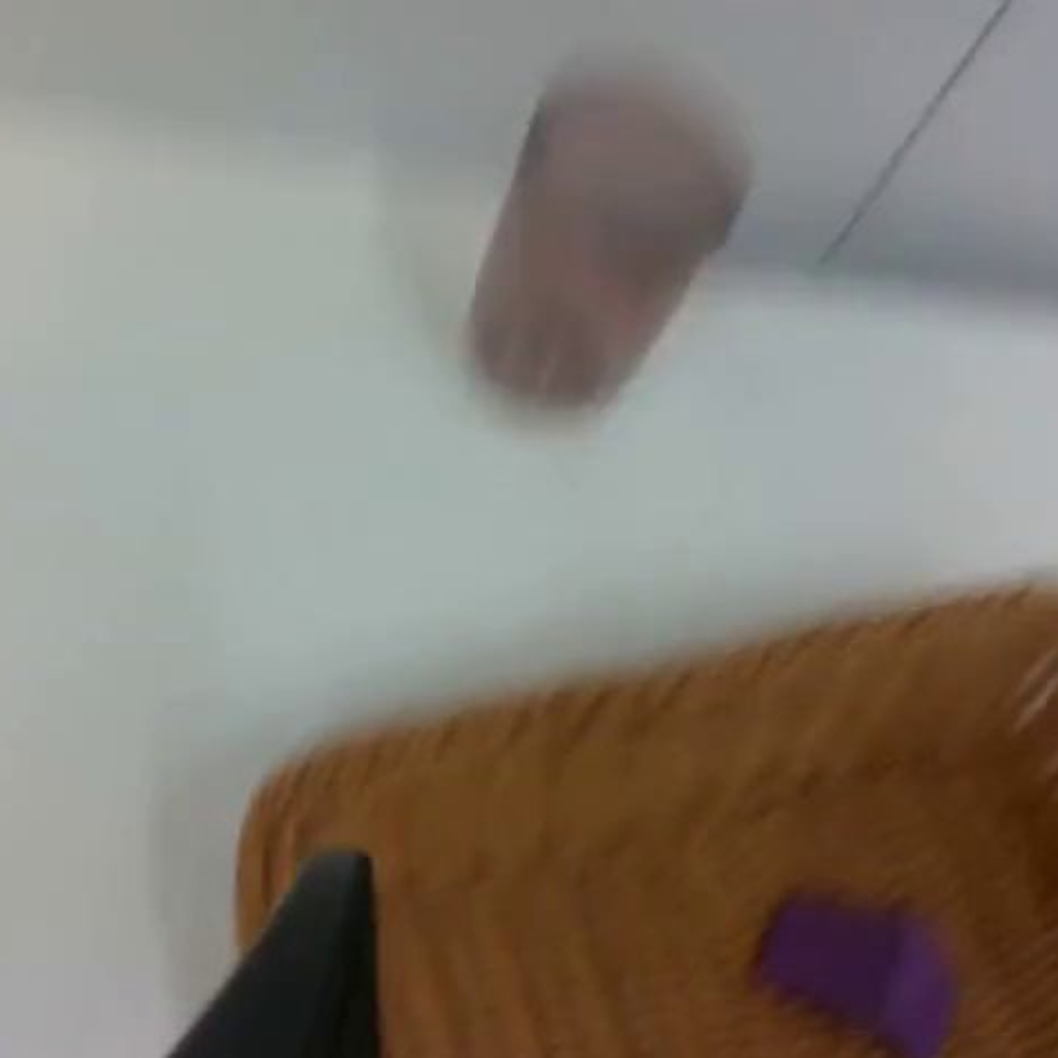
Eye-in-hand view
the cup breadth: 6.9 centimeters
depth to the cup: 43.6 centimeters
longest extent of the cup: 11.8 centimeters
